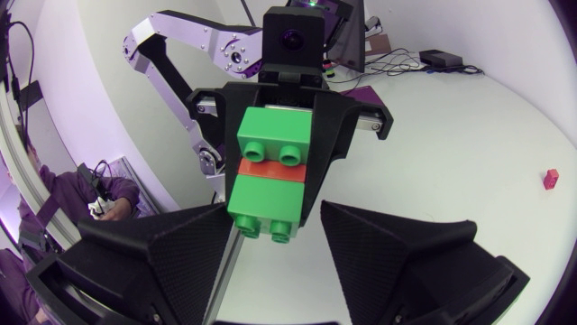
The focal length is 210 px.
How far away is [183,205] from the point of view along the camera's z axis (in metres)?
1.314

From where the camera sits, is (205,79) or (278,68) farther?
(205,79)

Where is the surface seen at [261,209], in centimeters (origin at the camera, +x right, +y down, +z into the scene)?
(-0.8, 2.4, 8.3)

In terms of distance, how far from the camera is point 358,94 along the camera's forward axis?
0.699m

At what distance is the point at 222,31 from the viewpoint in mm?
200

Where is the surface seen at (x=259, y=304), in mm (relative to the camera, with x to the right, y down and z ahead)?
(-30, 210, 226)

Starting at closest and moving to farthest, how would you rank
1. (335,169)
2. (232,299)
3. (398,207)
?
(232,299) < (398,207) < (335,169)

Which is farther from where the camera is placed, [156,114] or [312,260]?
[156,114]

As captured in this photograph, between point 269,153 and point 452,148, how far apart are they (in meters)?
0.416

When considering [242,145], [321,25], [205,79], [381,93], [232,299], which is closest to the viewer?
[242,145]

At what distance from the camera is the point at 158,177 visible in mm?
1159

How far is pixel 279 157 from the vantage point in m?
0.086

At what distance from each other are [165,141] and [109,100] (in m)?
0.502

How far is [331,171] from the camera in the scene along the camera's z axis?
414 mm

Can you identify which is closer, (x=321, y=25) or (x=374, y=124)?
(x=321, y=25)

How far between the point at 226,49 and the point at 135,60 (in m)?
0.217

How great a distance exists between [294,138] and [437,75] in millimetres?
873

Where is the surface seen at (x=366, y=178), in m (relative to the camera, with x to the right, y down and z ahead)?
(0.160, 0.049, 0.358)

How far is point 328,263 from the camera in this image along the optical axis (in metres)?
0.249

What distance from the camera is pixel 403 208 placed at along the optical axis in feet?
0.883

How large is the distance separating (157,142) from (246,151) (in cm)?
138.1

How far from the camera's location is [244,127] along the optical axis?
3.48 inches

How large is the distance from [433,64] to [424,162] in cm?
69.2
